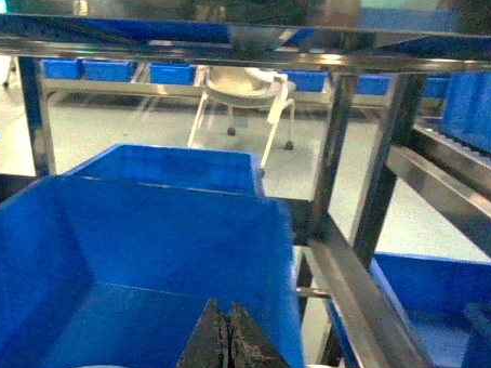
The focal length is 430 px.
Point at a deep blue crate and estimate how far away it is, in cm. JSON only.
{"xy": [234, 172], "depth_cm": 104.2}
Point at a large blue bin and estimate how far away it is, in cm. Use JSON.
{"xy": [87, 271], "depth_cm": 65.2}
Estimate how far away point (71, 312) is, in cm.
58.8
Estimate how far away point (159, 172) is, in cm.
105.2
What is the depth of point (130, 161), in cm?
103.9
